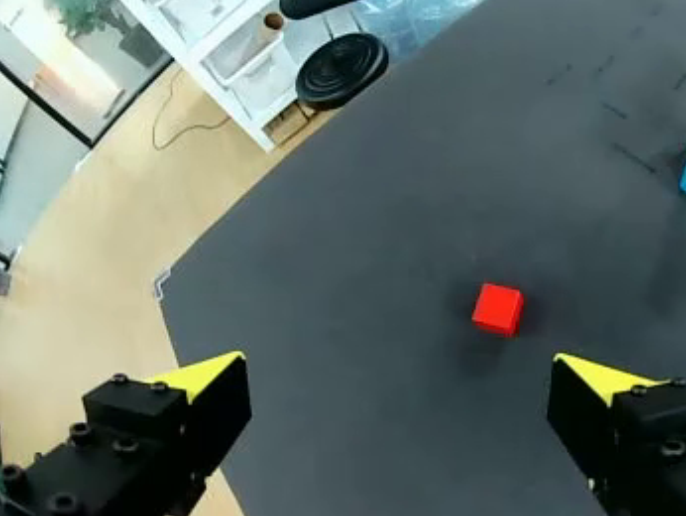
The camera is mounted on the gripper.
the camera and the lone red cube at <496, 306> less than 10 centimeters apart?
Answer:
no
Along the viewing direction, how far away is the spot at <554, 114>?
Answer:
approximately 36.3 centimeters
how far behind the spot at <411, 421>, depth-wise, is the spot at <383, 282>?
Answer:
approximately 6.2 centimeters
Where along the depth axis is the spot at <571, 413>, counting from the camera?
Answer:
approximately 8.9 centimeters
